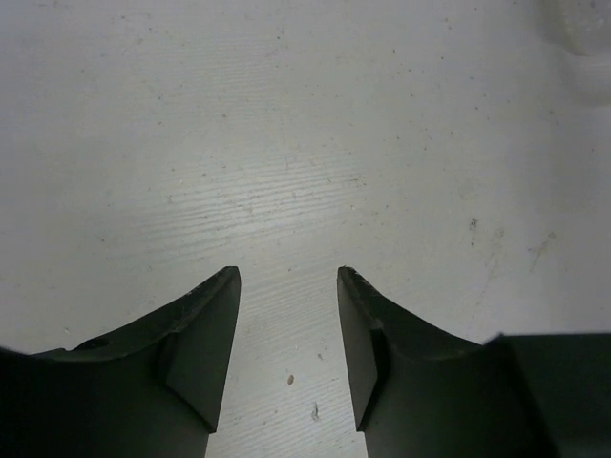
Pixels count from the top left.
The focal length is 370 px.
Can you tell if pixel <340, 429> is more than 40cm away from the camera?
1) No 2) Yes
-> 1
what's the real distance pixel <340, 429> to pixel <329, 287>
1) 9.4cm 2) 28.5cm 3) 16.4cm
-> 1
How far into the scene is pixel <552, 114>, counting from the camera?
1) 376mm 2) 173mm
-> 1
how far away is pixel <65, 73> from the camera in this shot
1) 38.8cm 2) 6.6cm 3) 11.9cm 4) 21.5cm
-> 4
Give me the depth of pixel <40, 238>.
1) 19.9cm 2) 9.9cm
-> 1
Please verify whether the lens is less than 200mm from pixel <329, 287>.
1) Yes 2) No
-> 2
